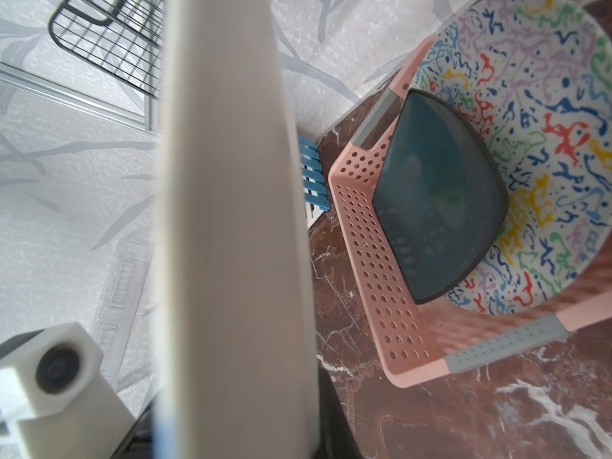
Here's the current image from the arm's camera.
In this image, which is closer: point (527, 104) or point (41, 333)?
point (41, 333)
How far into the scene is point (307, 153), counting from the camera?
~62.2 cm
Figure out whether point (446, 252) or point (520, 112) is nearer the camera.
point (520, 112)
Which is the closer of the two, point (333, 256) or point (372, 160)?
point (372, 160)
